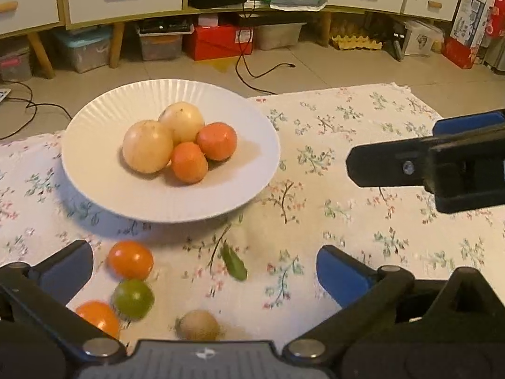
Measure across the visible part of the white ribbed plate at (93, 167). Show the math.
Actual size ≈ 20.8 cm
Opposite edges: (61, 158), (280, 143)
Size in pixels = √((280 - 61)² + (158 - 143)²) = 220 px
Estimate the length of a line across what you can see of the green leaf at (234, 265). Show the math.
Actual size ≈ 3.5 cm
Opposite edges: (221, 246), (244, 280)
Size in pixels = √((244 - 221)² + (280 - 246)²) = 41 px
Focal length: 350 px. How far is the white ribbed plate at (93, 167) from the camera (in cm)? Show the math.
Depth = focal length × actual size / size in pixels = 350 × 20.8 / 220 = 33.1 cm
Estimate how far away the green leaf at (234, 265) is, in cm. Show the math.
Depth = focal length × actual size / size in pixels = 350 × 3.5 / 41 = 29.9 cm
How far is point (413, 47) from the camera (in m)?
1.425
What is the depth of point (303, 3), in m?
1.110
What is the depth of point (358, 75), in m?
1.226
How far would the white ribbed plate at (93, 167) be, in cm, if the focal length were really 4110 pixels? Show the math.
Depth = focal length × actual size / size in pixels = 4110 × 20.8 / 220 = 388.6 cm
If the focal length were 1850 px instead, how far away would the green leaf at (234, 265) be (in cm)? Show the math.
Depth = focal length × actual size / size in pixels = 1850 × 3.5 / 41 = 157.9 cm
